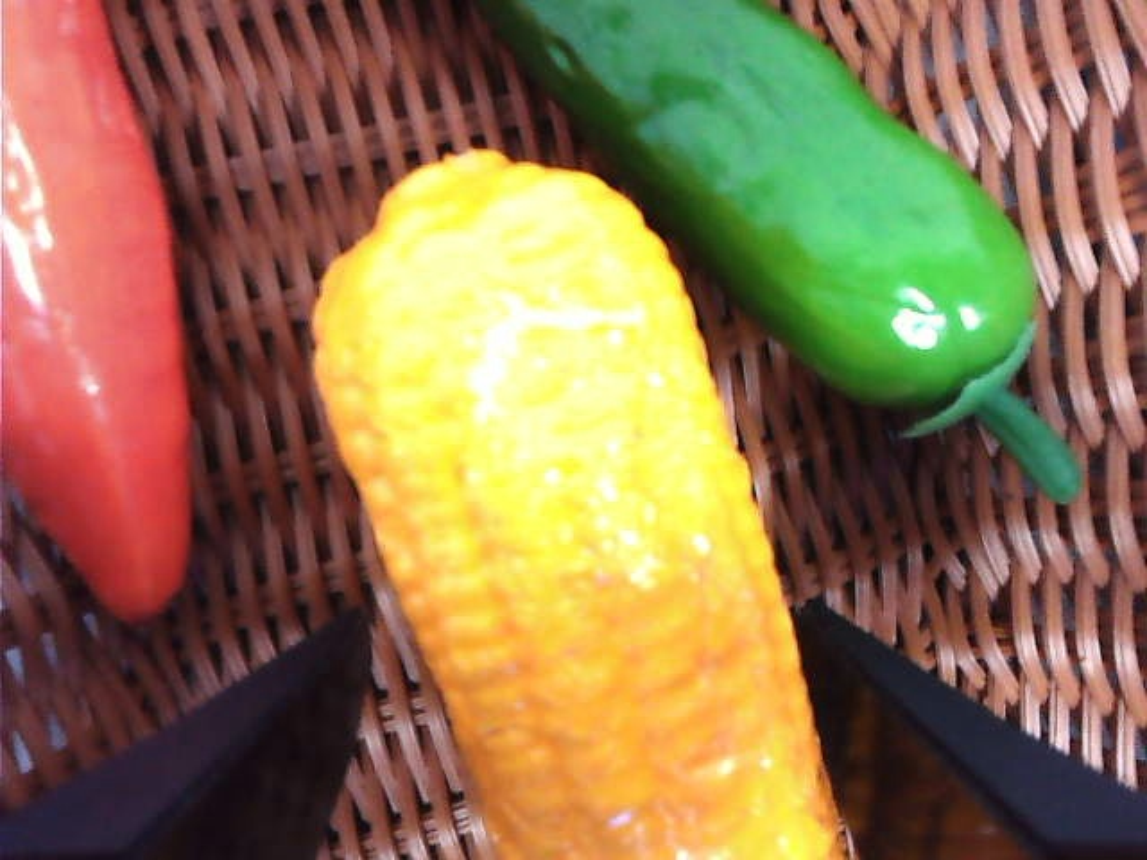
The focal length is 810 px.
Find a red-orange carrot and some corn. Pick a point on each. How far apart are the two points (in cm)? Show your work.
Red-orange carrot: at (81, 323), depth ≈ 10.6 cm
Corn: at (556, 518), depth ≈ 8.8 cm
Offset in the image plane ≈ 6.6 cm
Depth offset = 10.6 − 8.8 = 1.8 cm
Straight-line distance = √(offset in the image plane² + depth offset²) = √(6.6² + 1.8²) = 6.8 cm
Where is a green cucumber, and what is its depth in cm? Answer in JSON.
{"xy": [791, 197], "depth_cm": 10.7}
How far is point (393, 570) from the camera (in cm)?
9.7
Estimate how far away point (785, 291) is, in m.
0.110
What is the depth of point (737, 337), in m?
0.138
